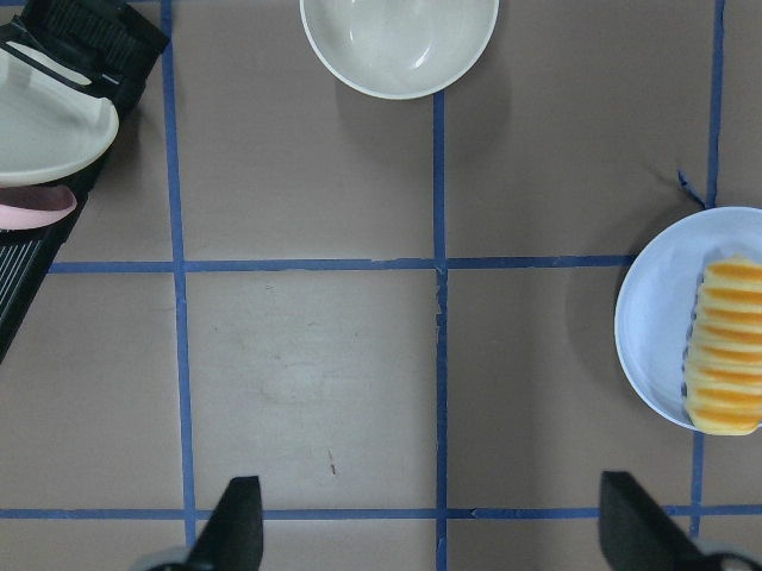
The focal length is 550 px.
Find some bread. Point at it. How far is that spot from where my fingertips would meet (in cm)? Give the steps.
Where the fingertips would meet: at (426, 485), depth: about 16.0 cm
Bread: at (726, 345), depth: about 46.4 cm
Forward = object depth - fingertip depth = 46.4 - 16.0 = 30.4 cm
Right of the fingertips: about 27.6 cm
Down from the fingertips: about -0.9 cm
Straight-line distance = sqrt(forward^2 + right^2 + down^2) = sqrt(30.4^2 + 27.6^2 + (-0.9)^2) = 41.1 cm
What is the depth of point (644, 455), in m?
0.518
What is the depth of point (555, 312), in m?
0.505
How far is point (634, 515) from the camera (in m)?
0.124
